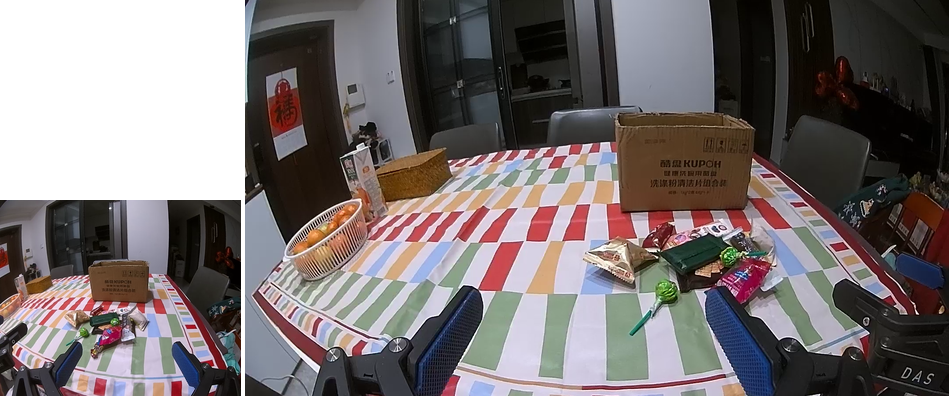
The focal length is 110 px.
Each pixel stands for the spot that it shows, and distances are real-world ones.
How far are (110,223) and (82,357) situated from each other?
76.03 inches

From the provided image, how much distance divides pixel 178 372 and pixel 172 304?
0.294 metres

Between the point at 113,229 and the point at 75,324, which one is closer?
the point at 75,324

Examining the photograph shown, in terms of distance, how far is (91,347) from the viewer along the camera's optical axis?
0.250 metres

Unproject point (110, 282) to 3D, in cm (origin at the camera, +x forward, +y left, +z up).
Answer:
(41.3, 3.7, 6.1)

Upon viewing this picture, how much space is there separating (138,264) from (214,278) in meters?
0.593

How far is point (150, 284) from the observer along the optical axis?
24.60 inches

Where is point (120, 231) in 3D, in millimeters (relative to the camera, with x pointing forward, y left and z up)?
(1444, 14, 1015)

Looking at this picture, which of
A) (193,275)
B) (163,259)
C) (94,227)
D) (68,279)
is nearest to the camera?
(68,279)

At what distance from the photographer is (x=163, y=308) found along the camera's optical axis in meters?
0.391

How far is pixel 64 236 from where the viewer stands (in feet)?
5.241

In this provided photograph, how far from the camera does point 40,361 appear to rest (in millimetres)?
194

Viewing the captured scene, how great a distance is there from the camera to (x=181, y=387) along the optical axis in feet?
0.423

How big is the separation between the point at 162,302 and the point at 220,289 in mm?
500

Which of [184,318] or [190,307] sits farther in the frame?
[190,307]

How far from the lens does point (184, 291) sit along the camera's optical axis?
2284 millimetres

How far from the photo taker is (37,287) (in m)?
0.666

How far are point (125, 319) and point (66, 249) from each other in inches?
78.80

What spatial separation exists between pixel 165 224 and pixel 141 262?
1245 millimetres

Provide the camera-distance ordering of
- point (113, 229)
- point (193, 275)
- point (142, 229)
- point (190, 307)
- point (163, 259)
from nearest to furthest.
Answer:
point (190, 307), point (142, 229), point (163, 259), point (113, 229), point (193, 275)

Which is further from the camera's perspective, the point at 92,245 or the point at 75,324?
the point at 92,245

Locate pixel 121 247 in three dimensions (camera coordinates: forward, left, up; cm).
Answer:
(154.5, -1.1, 77.5)

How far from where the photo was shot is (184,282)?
2.840m
